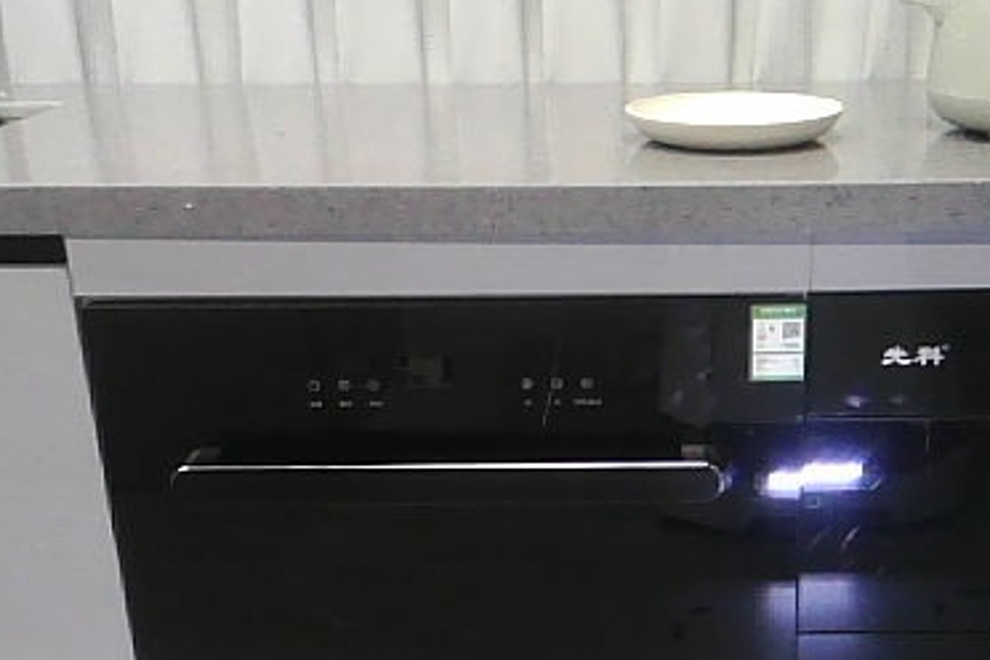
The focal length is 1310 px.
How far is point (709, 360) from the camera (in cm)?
106.5
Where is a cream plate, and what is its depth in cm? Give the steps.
Pixel: (770, 126)
Endpoints: (632, 121), (834, 121)
Size in pixels = 834 - 632 = 202 px
Real size ≈ 17.3 cm
Distance = focal length * real size / size in pixels = 1310 * 17.3 / 202 = 112.2 cm
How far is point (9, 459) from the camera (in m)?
1.093
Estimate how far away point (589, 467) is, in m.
1.073
